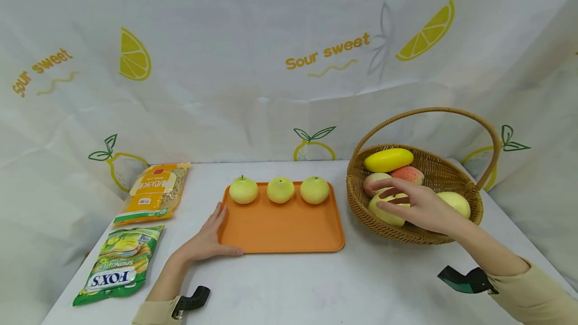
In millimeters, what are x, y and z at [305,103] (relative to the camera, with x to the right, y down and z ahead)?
(53, -160, 509)

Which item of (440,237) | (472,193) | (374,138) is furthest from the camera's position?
(374,138)

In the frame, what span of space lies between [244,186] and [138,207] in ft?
0.930

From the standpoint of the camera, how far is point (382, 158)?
545 millimetres

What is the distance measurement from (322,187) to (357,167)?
11.1cm

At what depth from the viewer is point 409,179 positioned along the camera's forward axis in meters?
0.505

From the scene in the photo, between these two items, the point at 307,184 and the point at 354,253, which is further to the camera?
the point at 307,184

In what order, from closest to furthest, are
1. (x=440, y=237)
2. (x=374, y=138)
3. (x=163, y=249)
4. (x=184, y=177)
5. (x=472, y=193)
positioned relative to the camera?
(x=440, y=237) → (x=472, y=193) → (x=163, y=249) → (x=374, y=138) → (x=184, y=177)

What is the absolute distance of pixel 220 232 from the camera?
52.1 centimetres

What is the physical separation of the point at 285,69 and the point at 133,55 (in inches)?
12.16

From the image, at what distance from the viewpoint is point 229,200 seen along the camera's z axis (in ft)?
1.881

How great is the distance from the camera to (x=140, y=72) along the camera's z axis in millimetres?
452

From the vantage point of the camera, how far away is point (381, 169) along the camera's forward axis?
1.807 feet

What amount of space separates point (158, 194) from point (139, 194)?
0.048m

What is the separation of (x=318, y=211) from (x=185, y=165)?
43.6cm

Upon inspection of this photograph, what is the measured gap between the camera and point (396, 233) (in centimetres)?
37.9

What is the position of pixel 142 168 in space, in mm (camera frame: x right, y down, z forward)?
(-473, 21, 709)

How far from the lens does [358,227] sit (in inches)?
19.92

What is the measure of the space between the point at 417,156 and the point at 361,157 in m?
0.150

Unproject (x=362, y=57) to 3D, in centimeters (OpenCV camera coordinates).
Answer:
(16.4, -24.2, 43.8)

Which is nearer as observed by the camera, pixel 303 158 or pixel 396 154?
pixel 396 154

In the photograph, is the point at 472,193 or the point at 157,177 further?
the point at 157,177

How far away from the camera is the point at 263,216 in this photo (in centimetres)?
53.5
